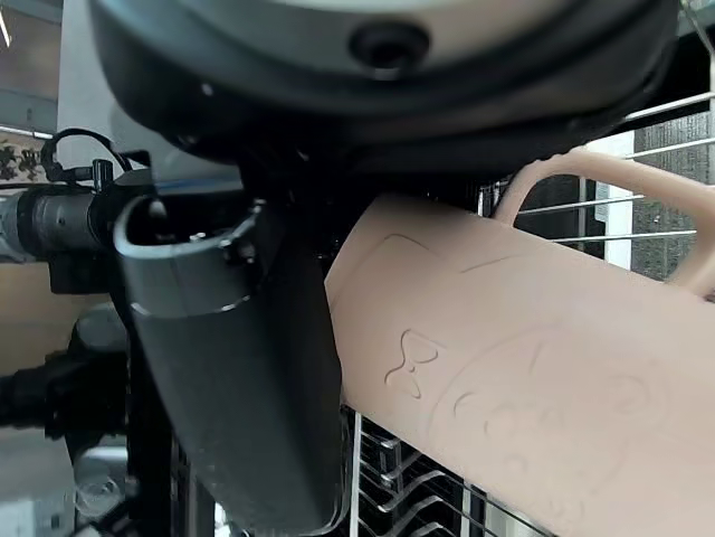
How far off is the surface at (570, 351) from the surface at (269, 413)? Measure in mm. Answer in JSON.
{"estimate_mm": 70}
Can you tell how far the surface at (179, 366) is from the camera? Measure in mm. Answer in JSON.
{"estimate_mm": 65}
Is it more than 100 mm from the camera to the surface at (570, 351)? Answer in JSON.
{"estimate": false}
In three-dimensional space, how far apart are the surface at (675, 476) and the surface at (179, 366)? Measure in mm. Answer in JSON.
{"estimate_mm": 108}
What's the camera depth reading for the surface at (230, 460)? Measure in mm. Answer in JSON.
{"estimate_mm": 80}
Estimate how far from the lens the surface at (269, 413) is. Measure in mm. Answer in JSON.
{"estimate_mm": 75}
